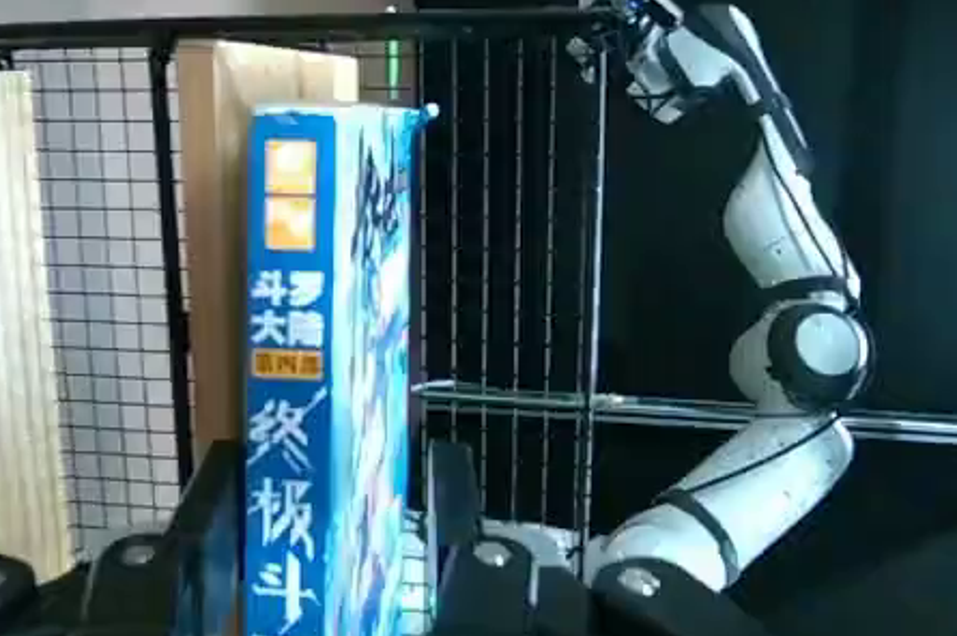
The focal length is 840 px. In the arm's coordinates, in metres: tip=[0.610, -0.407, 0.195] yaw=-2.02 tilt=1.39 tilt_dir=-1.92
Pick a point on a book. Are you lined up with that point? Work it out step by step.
Book: pixel (330, 179)
Going straight down, the gripper lands at: (337, 483)
Gap right in the picture ≈ -0.007 m
Gap up in the picture ≈ 0.056 m
Picture right, in the arm's axes = (cos(yaw), sin(yaw)) = (cos(-2.02), sin(-2.02)) = (-0.434, -0.901)
Picture up, in the arm's axes = (-sin(yaw), cos(yaw)) = (0.901, -0.434)
Move = gap right * picture right + gap up * picture up = -0.007 * (-0.434, -0.901) + 0.056 * (0.901, -0.434) = (0.053, -0.018) m
Target = tip + move = (0.610, -0.407) + (0.053, -0.018) = (0.663, -0.425) m
Length of the move = sqrt(0.053^2 + (-0.018)^2) = 0.056 m
Lined up (within 0.02 m)? 0.056 >= 0.02, so no
